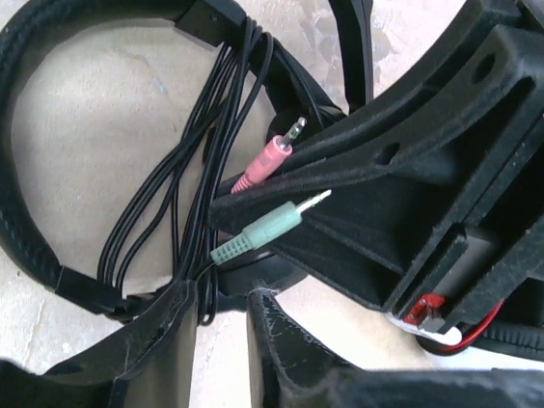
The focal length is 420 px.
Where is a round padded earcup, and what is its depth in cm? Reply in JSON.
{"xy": [522, 340], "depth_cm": 29.7}
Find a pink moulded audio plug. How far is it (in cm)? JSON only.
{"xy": [275, 152], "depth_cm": 15.3}
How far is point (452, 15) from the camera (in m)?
0.38
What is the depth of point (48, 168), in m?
0.19
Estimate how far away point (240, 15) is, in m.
0.20
